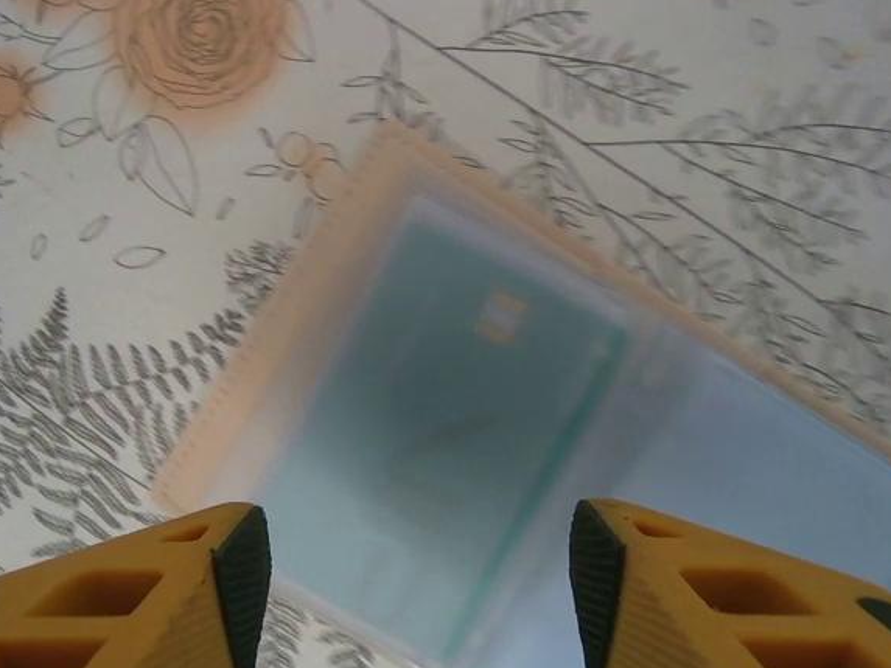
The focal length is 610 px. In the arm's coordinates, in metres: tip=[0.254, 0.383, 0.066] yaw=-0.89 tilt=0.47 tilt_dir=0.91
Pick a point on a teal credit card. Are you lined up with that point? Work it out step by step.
Teal credit card: at (468, 376)
Where the gripper would land: (444, 454)
Offset right in the picture ≈ 0.006 m
Offset up in the picture ≈ 0.018 m
Picture right, in the arm's axes = (cos(yaw), sin(yaw)) = (cos(-0.89), sin(-0.89)) = (0.629, -0.777)
Picture up, in the arm's axes = (-sin(yaw), cos(yaw)) = (0.777, 0.629)
Move = offset right × picture right + offset up × picture up = 0.006 × (0.629, -0.777) + 0.018 × (0.777, 0.629) = (0.018, 0.007) m
Goal = tip + move = (0.254, 0.383) + (0.018, 0.007) = (0.272, 0.390) m
Length of the move = √(0.018² + 0.007²) = 0.019 m
Lined up (within 0.02 m)? 0.019 < 0.02, so yes
